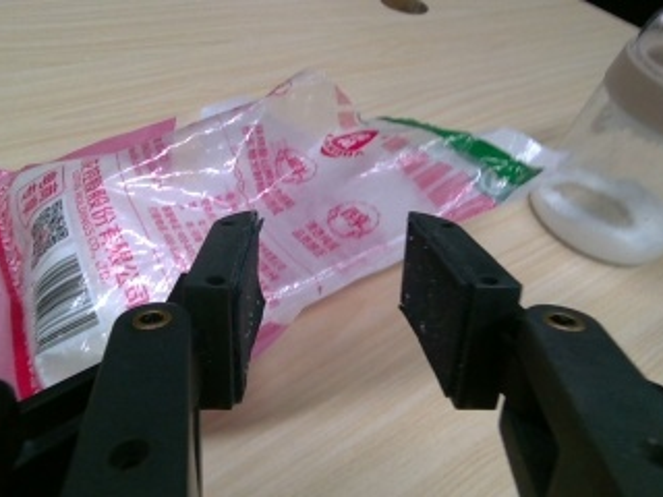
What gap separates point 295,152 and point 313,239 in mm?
54

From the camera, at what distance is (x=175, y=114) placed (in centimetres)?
27.4

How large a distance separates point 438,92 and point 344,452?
11.17 inches

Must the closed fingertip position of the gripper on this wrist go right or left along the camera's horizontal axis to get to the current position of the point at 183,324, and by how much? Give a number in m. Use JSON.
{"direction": "left", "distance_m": 0.026}

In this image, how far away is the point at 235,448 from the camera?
15.8cm

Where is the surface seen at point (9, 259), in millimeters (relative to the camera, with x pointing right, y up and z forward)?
(-124, -4, 164)

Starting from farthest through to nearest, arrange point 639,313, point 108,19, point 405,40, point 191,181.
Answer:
point 405,40 > point 108,19 > point 639,313 > point 191,181

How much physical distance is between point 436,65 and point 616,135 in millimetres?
194

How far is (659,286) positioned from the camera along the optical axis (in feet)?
0.84

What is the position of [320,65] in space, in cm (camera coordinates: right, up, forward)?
(-0.9, 14.2, 34.9)

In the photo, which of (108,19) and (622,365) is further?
(108,19)

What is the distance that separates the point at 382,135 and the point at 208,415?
140 millimetres

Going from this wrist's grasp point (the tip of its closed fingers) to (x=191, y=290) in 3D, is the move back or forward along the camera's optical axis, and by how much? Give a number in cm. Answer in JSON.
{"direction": "back", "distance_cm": 3.7}

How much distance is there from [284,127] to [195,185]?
51 millimetres

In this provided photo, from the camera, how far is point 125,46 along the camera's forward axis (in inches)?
12.45

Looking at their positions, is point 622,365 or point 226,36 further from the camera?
point 226,36

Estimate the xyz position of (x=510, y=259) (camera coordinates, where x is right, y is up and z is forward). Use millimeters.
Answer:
(96, -6, 248)

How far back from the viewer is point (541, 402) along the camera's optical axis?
0.216 feet

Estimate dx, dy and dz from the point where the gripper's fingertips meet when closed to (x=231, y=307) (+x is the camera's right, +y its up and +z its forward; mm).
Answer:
(-20, -8, -36)

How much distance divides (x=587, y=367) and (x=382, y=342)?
0.14m

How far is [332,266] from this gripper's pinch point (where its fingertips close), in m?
0.05

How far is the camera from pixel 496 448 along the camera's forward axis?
0.582ft

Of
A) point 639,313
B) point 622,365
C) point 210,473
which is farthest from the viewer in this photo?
point 639,313

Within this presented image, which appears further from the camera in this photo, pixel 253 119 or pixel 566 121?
pixel 566 121

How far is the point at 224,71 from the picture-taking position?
0.32 m

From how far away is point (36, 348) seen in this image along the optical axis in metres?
0.14

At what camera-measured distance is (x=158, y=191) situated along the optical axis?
16.8 cm
